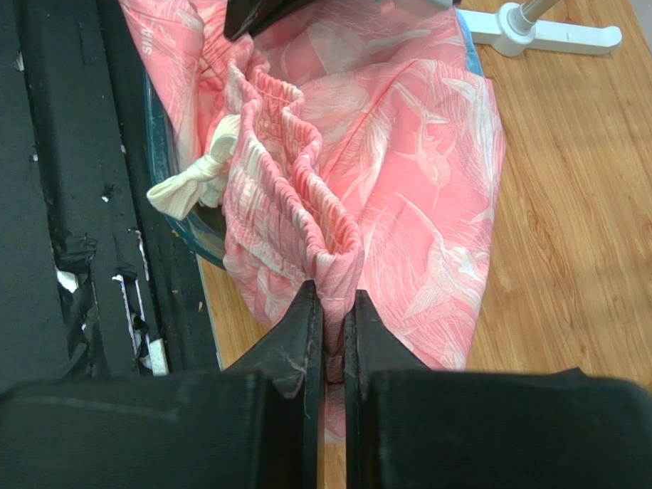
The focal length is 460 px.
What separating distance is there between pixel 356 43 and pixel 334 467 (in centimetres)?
32.6

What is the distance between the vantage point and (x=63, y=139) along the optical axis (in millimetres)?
359

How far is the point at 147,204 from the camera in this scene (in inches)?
14.62

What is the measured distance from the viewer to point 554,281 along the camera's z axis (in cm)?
49.3

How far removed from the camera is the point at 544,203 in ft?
1.703

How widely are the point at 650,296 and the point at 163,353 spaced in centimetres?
55.1

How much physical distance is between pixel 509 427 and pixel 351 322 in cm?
8.0

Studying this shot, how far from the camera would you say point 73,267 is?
0.338m

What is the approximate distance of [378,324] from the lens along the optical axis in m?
0.108

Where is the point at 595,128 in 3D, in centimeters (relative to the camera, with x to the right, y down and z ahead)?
(35.2, -15.2, 58.5)

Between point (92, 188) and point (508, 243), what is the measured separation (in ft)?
1.309

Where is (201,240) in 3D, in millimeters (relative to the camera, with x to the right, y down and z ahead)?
(-80, -3, 298)

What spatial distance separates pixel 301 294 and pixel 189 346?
0.259 m

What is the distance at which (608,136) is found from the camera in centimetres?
58.9

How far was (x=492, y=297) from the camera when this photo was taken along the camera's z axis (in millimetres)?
460

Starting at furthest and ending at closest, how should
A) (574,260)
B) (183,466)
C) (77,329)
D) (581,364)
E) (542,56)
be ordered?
(542,56) > (574,260) > (581,364) > (77,329) > (183,466)

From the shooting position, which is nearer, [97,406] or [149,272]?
[97,406]

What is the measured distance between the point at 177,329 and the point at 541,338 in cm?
35.8

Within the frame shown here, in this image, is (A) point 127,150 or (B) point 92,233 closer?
(B) point 92,233

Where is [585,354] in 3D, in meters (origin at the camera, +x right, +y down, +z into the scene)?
(0.280, 0.119, 0.482)

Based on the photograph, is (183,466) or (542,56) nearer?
(183,466)

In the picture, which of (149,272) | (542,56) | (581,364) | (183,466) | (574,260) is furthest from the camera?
(542,56)

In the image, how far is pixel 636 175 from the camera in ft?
1.929
